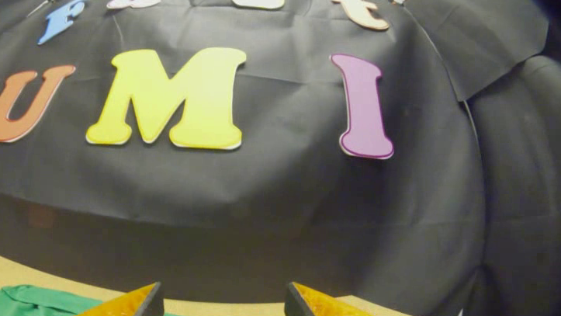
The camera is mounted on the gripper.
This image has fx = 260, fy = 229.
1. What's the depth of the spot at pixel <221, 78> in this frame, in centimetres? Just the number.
54.4
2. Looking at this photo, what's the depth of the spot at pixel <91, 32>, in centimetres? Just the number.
55.2
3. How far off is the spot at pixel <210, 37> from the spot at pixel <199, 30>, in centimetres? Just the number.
5.6
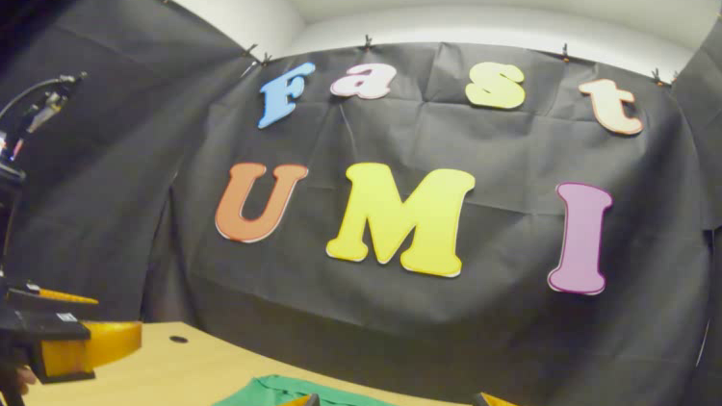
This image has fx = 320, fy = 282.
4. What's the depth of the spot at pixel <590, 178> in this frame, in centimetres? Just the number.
65.7
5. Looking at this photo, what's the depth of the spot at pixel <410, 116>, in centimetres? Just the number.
93.7
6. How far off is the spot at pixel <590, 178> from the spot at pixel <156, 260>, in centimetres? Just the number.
137.5
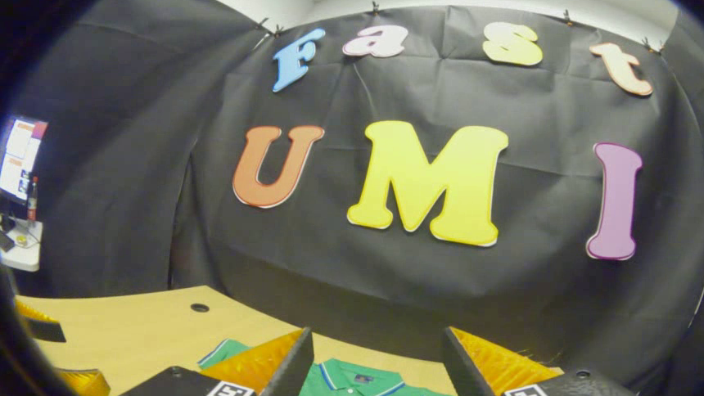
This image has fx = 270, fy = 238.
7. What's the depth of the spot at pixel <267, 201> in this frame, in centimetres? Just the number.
73.1
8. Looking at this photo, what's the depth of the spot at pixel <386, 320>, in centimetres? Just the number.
53.5
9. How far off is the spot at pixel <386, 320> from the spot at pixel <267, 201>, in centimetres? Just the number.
48.3
